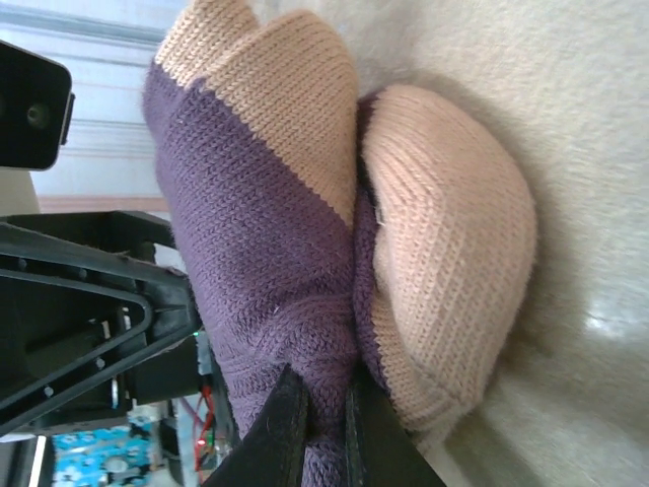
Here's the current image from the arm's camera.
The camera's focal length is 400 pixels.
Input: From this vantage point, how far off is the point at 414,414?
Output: 2.8 inches
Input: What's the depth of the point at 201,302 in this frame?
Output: 3.5 inches
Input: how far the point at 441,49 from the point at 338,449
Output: 3.3 inches
